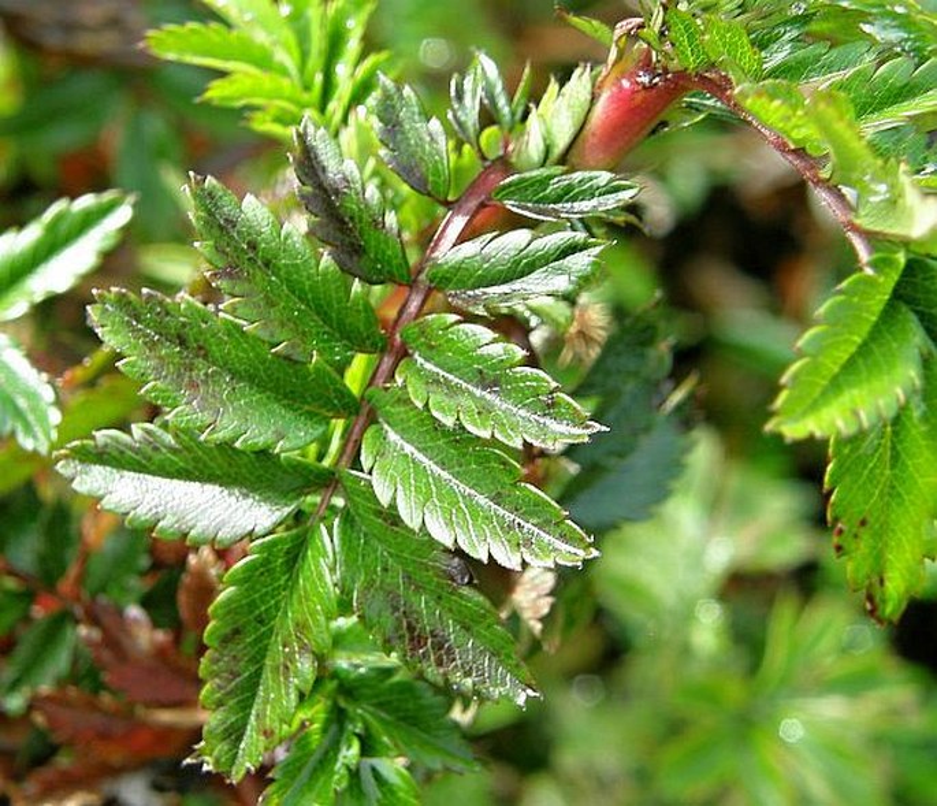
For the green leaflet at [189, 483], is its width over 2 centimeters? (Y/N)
N

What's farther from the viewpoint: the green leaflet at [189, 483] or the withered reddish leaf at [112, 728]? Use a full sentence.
Of the green leaflet at [189, 483] and the withered reddish leaf at [112, 728], the one sitting further away is the withered reddish leaf.

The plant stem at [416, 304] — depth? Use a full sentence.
The plant stem at [416, 304] appears at a camera distance of 13.4 centimeters.

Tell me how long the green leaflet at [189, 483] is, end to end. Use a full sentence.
In real life, the green leaflet at [189, 483] is about 1.8 centimeters long.

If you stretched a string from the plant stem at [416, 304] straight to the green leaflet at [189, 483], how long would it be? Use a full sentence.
The green leaflet at [189, 483] lies at a distance from the plant stem at [416, 304] of about 2.0 centimeters.

